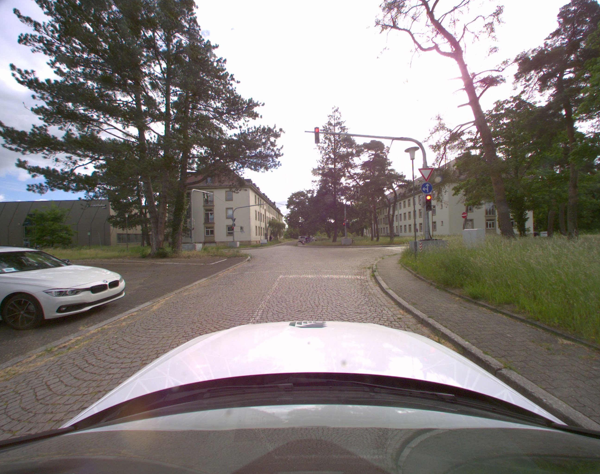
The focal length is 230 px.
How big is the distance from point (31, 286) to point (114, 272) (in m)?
1.50

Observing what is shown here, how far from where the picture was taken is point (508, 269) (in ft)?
15.8

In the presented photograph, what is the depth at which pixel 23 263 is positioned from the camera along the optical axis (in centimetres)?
573

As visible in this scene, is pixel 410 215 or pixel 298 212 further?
pixel 410 215

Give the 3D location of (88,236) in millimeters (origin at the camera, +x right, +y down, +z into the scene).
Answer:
(-42609, -163, 46332)

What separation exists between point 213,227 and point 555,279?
47376 mm

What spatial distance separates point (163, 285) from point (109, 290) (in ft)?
9.28

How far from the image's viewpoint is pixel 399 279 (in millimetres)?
7300

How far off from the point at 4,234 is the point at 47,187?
55544 mm

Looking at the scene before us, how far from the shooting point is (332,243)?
35.7 m

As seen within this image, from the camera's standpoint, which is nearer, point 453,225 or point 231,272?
point 231,272

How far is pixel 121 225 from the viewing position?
35789 mm

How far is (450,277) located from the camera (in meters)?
5.75

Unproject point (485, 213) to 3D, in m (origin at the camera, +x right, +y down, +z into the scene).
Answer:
(37.05, -4.62, 44.23)

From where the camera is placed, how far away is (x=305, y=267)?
36.5ft

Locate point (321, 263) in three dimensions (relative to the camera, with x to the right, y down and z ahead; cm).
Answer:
(126, 150, 1300)

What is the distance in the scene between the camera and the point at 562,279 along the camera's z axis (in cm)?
365

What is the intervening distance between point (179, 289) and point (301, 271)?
15.7 ft

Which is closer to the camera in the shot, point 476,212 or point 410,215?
point 476,212

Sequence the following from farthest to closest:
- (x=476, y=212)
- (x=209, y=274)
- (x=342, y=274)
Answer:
(x=476, y=212)
(x=209, y=274)
(x=342, y=274)

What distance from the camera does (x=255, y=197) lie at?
51.2m

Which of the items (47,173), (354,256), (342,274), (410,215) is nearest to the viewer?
(342,274)

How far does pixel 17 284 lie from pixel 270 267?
839 cm
